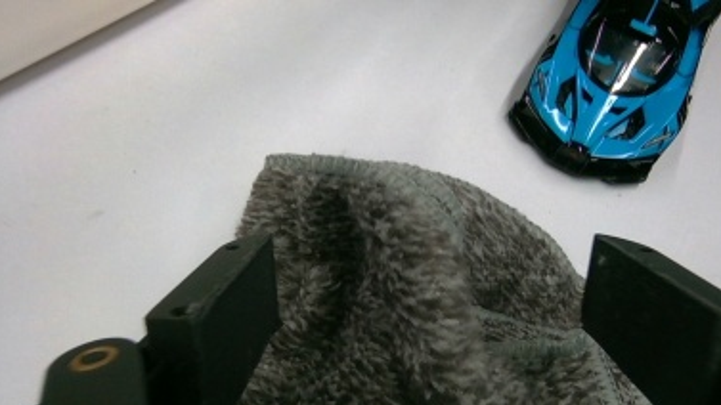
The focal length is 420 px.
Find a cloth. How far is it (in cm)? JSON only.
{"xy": [431, 360], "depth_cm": 8.1}
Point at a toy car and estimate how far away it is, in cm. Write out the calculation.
Location: (597, 111)
Edge pixels: (553, 35), (688, 108)
Span in the image = √((688 − 553)² + (108 − 35)²) = 153 px
Actual span ≈ 6.7 cm
Depth = focal length × actual span / span in the image = 420 × 6.7 / 153 = 18.4 cm
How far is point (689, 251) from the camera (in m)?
0.174
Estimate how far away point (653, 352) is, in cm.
7.6
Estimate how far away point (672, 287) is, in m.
0.072
